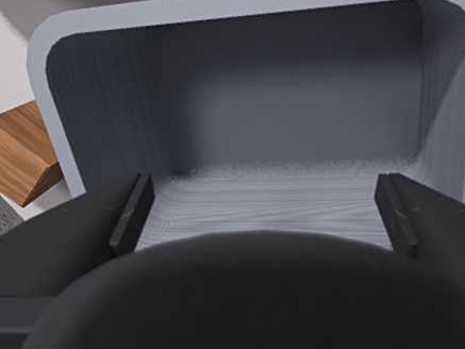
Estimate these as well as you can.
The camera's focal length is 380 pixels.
does the cube near x=26, y=155 fall within 7 cm of gripper tips
Return a boolean.
False

Say whether the arm needs to shift left or right to align with pixel x=1, y=232.
Pretty sure it's left.

The gripper must shift which way to line up with pixel x=95, y=11, left or right?
Confirmed: left.

the depth at the bin near x=277, y=100?
I'd estimate 18.6 cm.

What's the range from the camera to pixel x=1, y=232?
Depth: 25.7 cm.

Are you pointing at the bin near x=277, y=100 closely enough that the miss is under 3 cm? Return a boolean.
True

